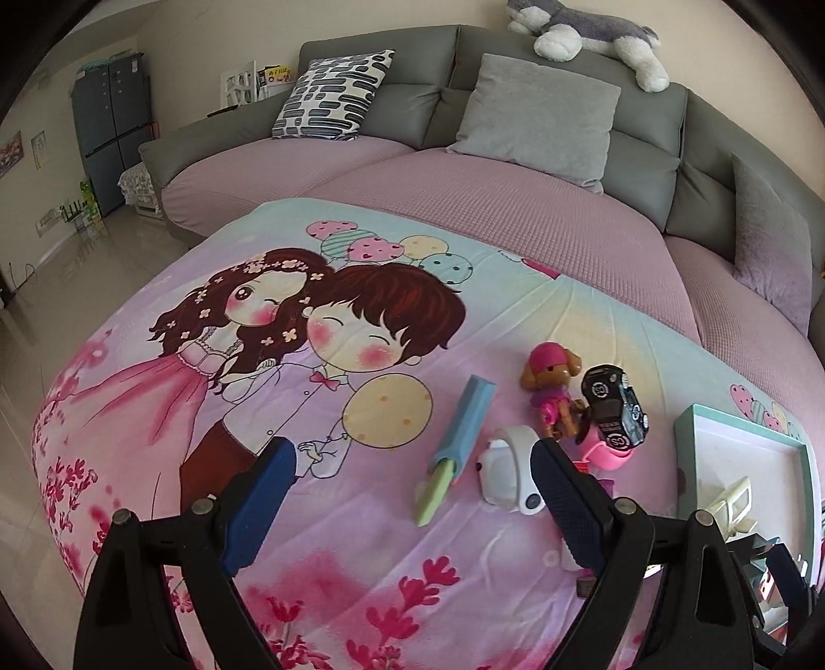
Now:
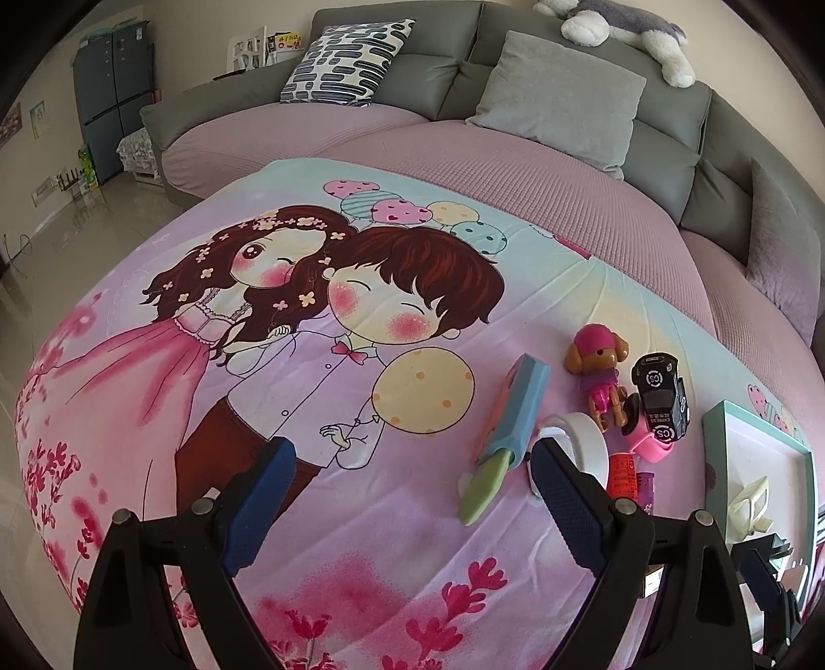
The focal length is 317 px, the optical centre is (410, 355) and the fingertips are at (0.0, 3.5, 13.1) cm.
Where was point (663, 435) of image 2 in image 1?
[618, 443]
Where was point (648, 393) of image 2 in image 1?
[596, 404]
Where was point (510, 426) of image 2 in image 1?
[451, 439]
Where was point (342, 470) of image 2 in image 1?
[315, 479]
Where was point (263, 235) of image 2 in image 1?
[252, 278]
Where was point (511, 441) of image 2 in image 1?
[451, 452]
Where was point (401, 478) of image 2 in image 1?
[365, 485]
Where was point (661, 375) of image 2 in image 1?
[606, 386]
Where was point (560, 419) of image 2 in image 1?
[503, 432]
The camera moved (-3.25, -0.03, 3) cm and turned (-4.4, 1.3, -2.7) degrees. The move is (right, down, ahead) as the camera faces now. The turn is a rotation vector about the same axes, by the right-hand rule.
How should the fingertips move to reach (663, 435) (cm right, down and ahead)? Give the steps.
Match in image 1: (618, 443)
Lens distortion: too large to triangulate
Depth by eye ≈ 15.9 cm
Right of the camera ≈ 17.1 cm
Down from the camera ≈ 5.4 cm
From the fingertips = (right, down, depth) − fingertips = (17.1, 5.4, 15.9) − (0.0, 3.5, 13.1) = (17.1, 1.9, 2.8) cm
Would the fingertips close on that exact spot? no
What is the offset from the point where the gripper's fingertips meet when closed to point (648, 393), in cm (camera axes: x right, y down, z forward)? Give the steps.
Match in image 1: (596, 404)
Lens distortion: too large to triangulate
Depth by eye ≈ 15.9 cm
Right of the camera ≈ 15.1 cm
Down from the camera ≈ 2.4 cm
From the fingertips = (right, down, depth) − fingertips = (15.1, 2.4, 15.9) − (0.0, 3.5, 13.1) = (15.1, -1.1, 2.8) cm
Would the fingertips close on that exact spot? no
